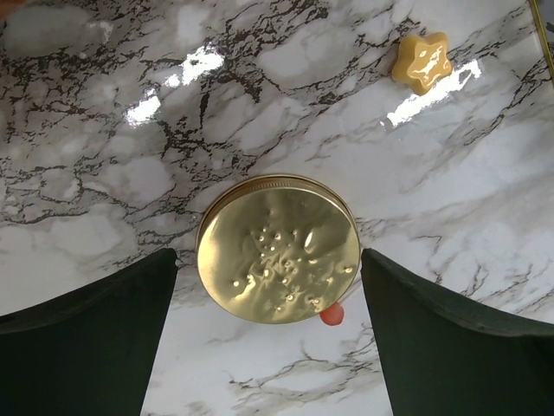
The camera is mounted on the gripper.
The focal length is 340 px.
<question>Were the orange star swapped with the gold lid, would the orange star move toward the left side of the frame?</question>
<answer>yes</answer>
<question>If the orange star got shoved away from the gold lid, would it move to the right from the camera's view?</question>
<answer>yes</answer>
